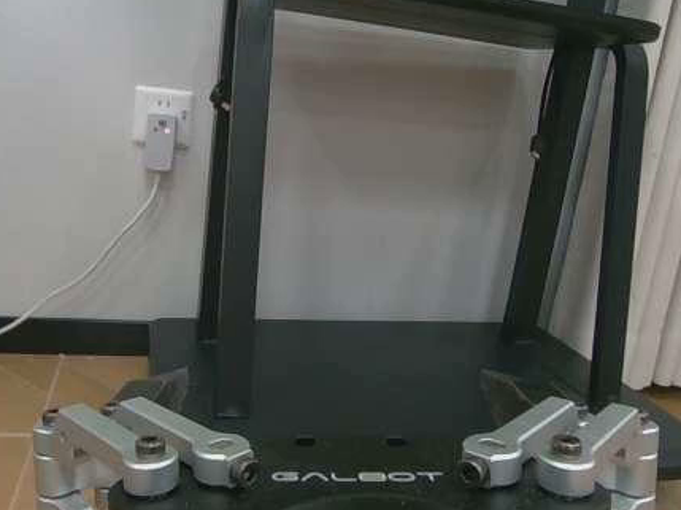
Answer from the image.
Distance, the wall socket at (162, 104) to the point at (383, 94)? about 353 mm
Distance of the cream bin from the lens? There isn't a cream bin in this view.
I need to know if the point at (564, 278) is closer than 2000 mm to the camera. yes
